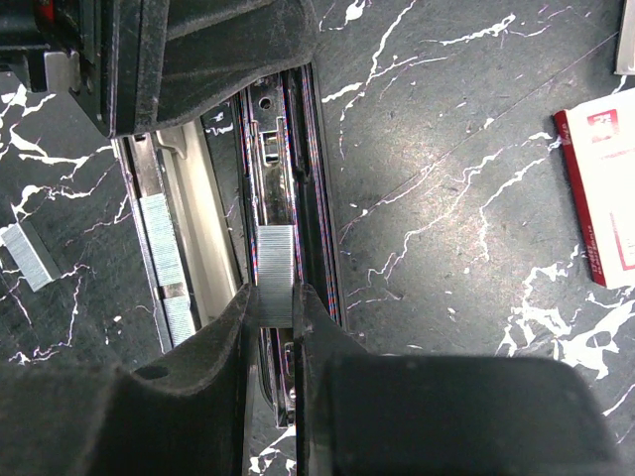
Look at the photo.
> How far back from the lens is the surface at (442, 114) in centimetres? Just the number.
17.2
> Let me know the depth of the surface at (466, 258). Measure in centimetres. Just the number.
17.7
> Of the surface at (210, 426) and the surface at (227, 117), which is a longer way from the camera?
surface at (227, 117)
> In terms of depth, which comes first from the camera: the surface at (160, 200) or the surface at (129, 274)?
surface at (160, 200)
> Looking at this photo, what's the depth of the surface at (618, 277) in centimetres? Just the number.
16.0
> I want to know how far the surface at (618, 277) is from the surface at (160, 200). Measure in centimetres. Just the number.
17.3
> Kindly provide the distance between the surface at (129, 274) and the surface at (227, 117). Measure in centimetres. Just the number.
8.6
